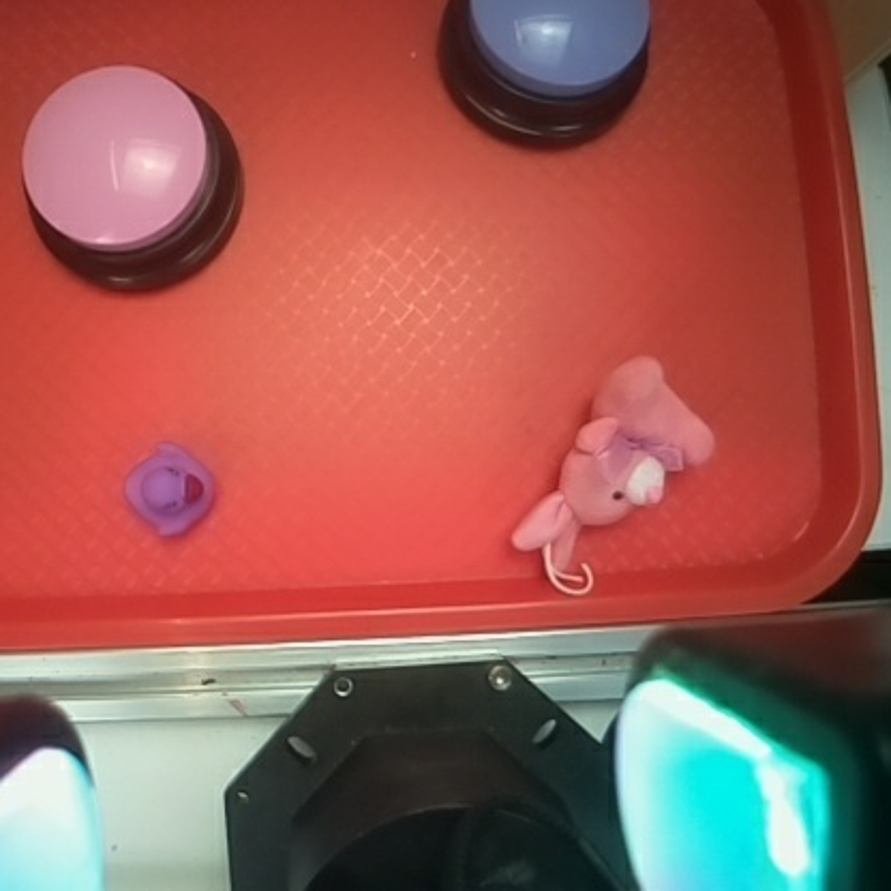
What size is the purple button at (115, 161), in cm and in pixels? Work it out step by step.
True span ≈ 7.2 cm
Edge pixels: (115, 67), (115, 249)
Apparent span = 249 − 67 = 182 px
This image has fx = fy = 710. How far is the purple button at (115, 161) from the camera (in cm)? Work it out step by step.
Distance from the camera = focal length × true span / apparent span = 710 × 7.2 / 182 = 28.1 cm
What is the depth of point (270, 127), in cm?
30.8
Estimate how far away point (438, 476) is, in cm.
29.9
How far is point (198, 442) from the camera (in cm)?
29.8
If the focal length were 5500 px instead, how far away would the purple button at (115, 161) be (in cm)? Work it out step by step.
Distance from the camera = focal length × true span / apparent span = 5500 × 7.2 / 182 = 217.6 cm
